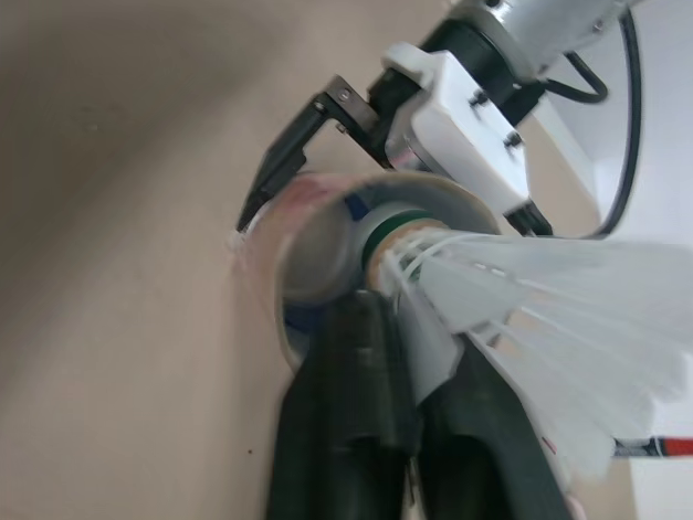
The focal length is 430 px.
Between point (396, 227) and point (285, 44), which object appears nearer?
point (396, 227)

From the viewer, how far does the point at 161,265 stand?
0.211m

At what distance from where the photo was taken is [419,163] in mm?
143

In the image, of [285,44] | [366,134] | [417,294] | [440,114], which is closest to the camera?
[417,294]

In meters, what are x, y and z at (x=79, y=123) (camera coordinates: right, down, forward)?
(-0.125, -0.064, 0.201)

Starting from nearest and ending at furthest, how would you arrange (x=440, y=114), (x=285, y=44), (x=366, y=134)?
(x=440, y=114)
(x=366, y=134)
(x=285, y=44)

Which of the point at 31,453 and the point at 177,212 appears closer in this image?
the point at 31,453

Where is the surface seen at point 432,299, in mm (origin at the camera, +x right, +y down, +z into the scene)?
(16, 7, 80)

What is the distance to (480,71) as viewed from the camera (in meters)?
0.183

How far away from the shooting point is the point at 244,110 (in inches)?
10.74

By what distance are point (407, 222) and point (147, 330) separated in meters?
0.145

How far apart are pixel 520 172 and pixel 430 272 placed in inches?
3.29

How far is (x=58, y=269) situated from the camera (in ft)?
0.586

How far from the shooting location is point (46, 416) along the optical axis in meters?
0.165

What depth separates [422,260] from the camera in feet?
0.292

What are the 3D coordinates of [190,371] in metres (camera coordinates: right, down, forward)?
(-0.076, 0.054, 0.208)

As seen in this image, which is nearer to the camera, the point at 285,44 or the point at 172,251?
the point at 172,251

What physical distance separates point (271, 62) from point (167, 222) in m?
0.150

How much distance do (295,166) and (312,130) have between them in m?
0.017

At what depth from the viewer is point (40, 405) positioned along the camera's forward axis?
6.45 inches

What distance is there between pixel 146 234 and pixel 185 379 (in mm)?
72

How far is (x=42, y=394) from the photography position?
0.542 feet

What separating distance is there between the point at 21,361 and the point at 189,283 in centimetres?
7.6
